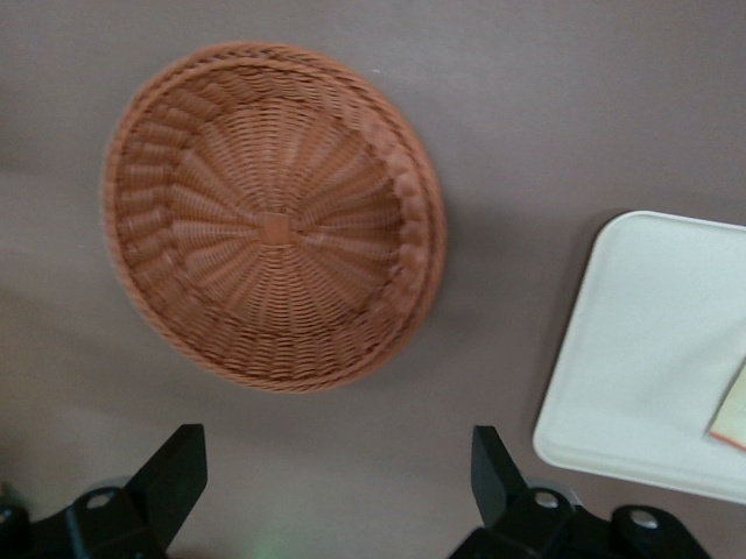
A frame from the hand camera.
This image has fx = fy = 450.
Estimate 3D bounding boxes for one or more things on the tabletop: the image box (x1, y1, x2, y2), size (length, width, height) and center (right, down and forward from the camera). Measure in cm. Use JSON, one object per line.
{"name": "brown wicker basket", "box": [104, 42, 445, 392], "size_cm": [28.2, 27.9, 5.7], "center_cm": [-8.2, -4.2, 39.8]}

